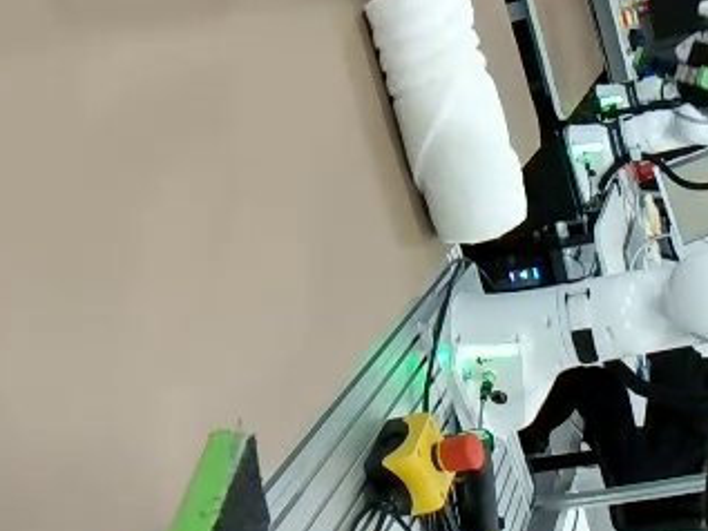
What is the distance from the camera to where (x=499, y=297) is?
1.04 metres

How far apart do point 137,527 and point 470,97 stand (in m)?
0.41

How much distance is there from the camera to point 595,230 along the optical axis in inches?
83.41

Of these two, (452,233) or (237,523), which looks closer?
(237,523)

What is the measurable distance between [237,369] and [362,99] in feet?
0.88

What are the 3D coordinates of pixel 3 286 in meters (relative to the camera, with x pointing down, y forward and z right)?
(0.009, 0.275, -0.127)

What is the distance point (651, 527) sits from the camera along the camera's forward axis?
8.183 ft

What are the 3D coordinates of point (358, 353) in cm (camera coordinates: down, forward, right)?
(5.5, 50.8, 0.2)

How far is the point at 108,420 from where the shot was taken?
31.0 cm

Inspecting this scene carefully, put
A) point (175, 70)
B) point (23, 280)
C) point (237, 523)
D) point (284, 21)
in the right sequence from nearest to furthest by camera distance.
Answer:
point (237, 523), point (23, 280), point (175, 70), point (284, 21)

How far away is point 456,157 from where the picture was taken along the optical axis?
606 mm

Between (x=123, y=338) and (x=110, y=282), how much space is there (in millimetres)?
23

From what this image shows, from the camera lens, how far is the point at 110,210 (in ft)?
1.10

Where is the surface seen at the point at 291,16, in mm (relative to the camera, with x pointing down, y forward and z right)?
(-161, 511, -43)

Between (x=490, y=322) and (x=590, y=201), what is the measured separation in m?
1.21

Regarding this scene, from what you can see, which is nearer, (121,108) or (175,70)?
(121,108)

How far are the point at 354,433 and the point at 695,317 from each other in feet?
1.36

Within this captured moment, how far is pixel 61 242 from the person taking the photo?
0.30 metres

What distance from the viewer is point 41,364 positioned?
0.935 ft

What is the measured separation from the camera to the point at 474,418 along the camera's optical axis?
985 mm

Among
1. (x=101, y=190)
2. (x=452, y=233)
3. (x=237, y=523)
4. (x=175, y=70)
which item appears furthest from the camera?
(x=452, y=233)

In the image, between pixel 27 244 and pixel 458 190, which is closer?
pixel 27 244

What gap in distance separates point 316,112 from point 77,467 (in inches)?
11.75
